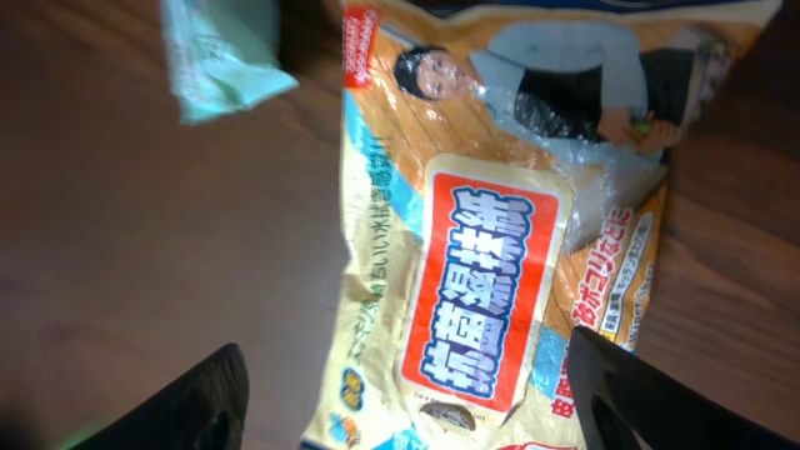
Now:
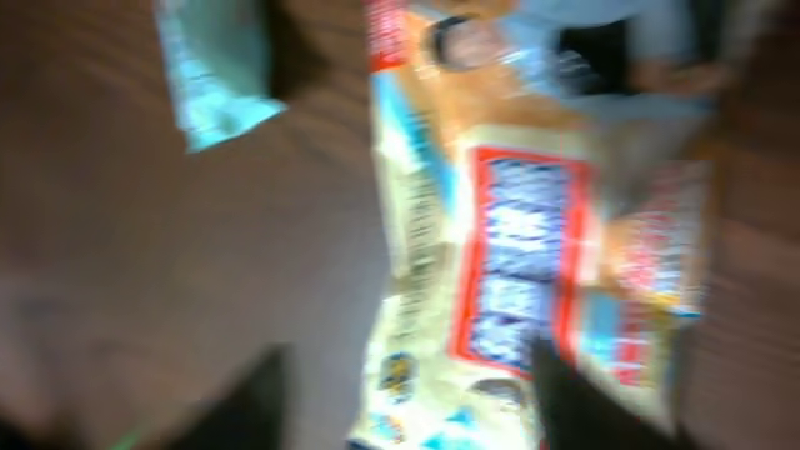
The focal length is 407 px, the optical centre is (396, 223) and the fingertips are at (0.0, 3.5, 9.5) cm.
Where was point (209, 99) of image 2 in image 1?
[211, 64]
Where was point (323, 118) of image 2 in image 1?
[336, 98]
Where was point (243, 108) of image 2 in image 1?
[247, 77]
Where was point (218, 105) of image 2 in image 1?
[219, 72]
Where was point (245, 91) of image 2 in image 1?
[251, 59]
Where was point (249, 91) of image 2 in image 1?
[255, 60]
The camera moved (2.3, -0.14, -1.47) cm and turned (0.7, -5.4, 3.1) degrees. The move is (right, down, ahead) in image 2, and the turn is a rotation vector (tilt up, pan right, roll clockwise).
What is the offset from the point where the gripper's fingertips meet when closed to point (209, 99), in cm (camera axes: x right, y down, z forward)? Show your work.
In image 1: (211, 64)
Lens distortion: small
With the camera's turn undone = (211, 64) rotated by (-0.7, 5.4, -3.1) degrees = (248, 84)
Parallax in x = 248 - 209 = 39 px
Pixels from centre = 248 - 396 = -148 px
Depth = (focal length · move right - pixels from centre · move ahead) / parallax = (407 · 2.3 - (-148) · (-1.47)) / 39 = (936.1 - 217.56) / 39 = 718.54 / 39 = 18.4 cm
Right of the camera = (x - centre x) · depth / focal length = (209 - 396) · 18.4 / 407 = -8.5 cm
Down from the camera = (y - centre y) · depth / focal length = (99 - 223) · 18.4 / 407 = -5.6 cm
From the fingertips = (right, down, depth) - fingertips = (-8.5, -5.6, 18.4) - (0.0, 3.5, 9.5) = (-8.5, -9.1, 8.9) cm
Would closing now pinch that exact spot? no
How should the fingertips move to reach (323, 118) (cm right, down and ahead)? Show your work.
In image 1: (336, 98)
Lens distortion: small
With the camera's turn undone = (336, 98) rotated by (-0.7, 5.4, -3.1) degrees = (368, 107)
Parallax in x = 368 - 323 = 45 px
Pixels from centre = 368 - 396 = -28 px
Depth = (focal length · move right - pixels from centre · move ahead) / parallax = (407 · 2.3 - (-28) · (-1.47)) / 45 = (936.1 - 41.16) / 45 = 894.94 / 45 = 19.9 cm
Right of the camera = (x - centre x) · depth / focal length = (323 - 396) · 19.9 / 407 = -3.6 cm
Down from the camera = (y - centre y) · depth / focal length = (118 - 223) · 19.9 / 407 = -5.1 cm
From the fingertips = (right, down, depth) - fingertips = (-3.6, -5.1, 19.9) - (0.0, 3.5, 9.5) = (-3.6, -8.6, 10.4) cm
Would closing now pinch that exact spot? no
